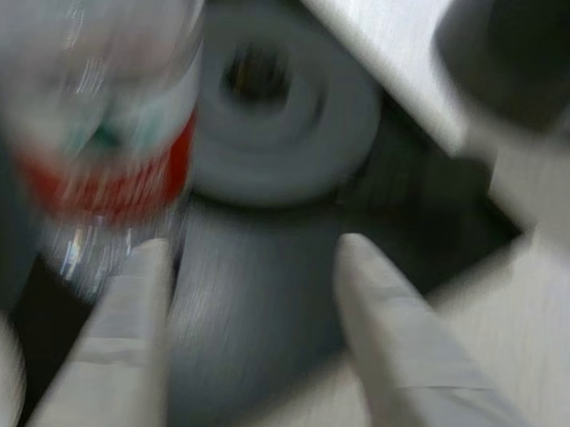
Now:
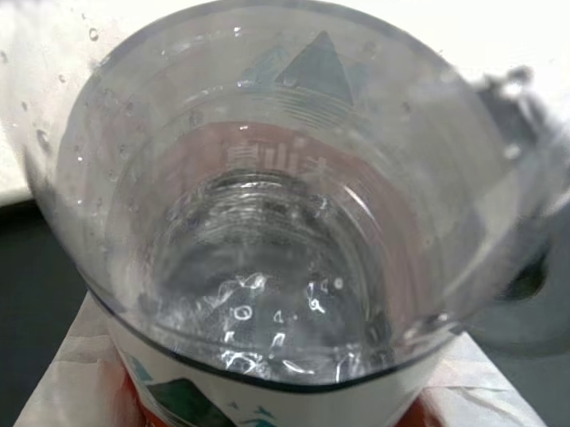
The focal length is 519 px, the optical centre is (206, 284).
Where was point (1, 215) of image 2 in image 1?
out of view
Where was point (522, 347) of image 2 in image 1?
[281, 141]
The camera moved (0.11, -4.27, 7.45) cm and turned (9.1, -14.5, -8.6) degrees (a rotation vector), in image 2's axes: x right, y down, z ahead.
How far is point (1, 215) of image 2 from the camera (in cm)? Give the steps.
In image 1: out of view, so can't triangulate
Depth ≈ 25.3 cm
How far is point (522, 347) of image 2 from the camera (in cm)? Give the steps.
In image 1: (281, 141)
Lens distortion: small
With the camera's turn undone = (281, 141) rotated by (-9.1, 14.5, 8.6) degrees = (435, 243)
Disparity in y = 243 - 347 = -104 px
Pixels from centre = 243 - 284 = -41 px
Depth = (focal length × move down - pixels from centre × move ahead) / disparity = (519 × (-4.27) - (-41) × 7.45) / (-104) = (-2216.13 - (-305.45)) / (-104) = -1910.68 / (-104) = 18.4 cm
